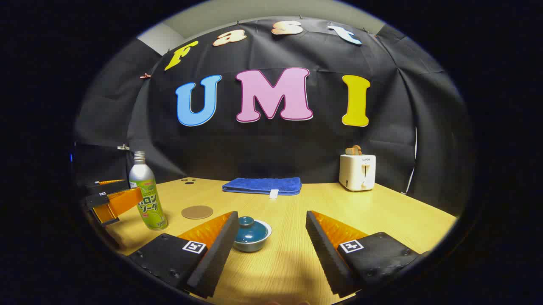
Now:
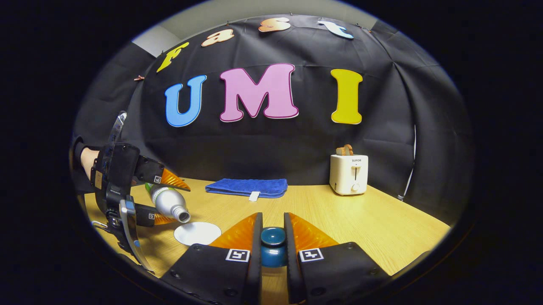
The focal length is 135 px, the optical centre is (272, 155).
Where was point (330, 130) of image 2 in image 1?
[339, 132]
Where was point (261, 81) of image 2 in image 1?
[278, 84]
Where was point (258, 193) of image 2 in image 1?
[277, 191]
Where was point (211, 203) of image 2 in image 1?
[233, 201]
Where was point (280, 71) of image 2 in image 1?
[296, 75]
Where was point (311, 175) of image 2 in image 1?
[321, 174]
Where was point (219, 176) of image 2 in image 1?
[233, 175]
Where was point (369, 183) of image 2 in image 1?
[376, 180]
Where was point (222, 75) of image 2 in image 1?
[238, 76]
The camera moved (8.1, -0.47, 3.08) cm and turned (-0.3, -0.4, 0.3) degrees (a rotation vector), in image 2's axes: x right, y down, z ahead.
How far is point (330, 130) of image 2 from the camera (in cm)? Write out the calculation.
Match in image 1: (339, 132)
Lens distortion: too large to triangulate
Estimated depth ≈ 58.9 cm
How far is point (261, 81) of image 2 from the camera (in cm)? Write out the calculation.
Match in image 1: (278, 84)
Lens distortion: too large to triangulate
Estimated depth ≈ 56.8 cm
